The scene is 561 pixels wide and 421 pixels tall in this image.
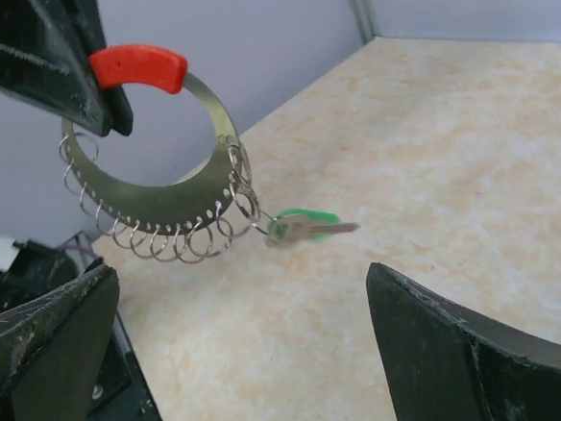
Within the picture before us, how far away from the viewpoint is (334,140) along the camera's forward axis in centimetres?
64.8

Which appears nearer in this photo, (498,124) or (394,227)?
(394,227)

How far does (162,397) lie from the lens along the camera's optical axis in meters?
0.412

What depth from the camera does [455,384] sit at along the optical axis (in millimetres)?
88

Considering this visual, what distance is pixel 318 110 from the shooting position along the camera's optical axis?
74.5cm

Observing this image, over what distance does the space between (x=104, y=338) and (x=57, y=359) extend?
0.106 ft

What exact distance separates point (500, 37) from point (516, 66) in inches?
4.92

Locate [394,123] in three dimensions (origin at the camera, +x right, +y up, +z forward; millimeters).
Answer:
(165, 127, 620)

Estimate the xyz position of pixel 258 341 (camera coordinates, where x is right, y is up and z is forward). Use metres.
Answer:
(-0.023, -0.133, 0.419)

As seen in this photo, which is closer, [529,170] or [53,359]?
[53,359]

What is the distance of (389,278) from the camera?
13.1 centimetres

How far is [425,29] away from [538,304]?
0.624 m

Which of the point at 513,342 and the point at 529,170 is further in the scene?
the point at 529,170

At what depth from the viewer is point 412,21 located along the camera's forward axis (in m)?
0.818

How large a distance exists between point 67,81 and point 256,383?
0.302 metres

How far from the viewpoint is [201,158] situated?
81.6 cm

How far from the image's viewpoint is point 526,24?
655 mm
